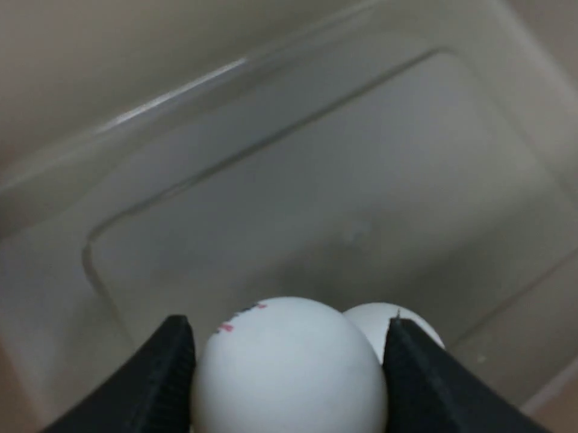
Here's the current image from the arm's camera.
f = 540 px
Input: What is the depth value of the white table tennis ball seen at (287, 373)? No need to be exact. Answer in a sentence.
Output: The white table tennis ball seen at (287, 373) has a depth from the camera of 0.10 m.
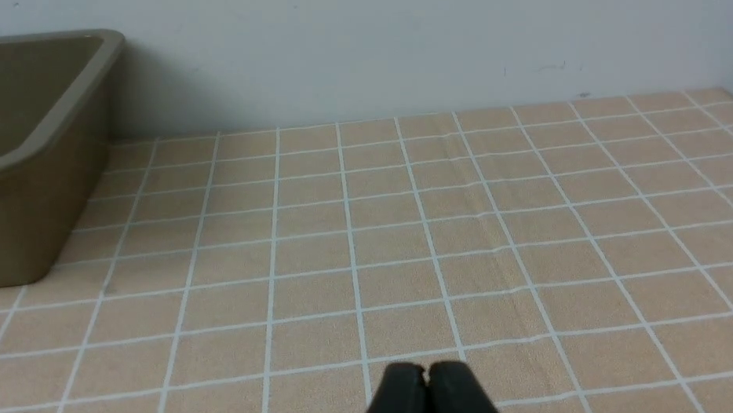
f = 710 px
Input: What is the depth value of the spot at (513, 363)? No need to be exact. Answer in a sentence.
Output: The spot at (513, 363) has a depth from the camera of 0.34 m.
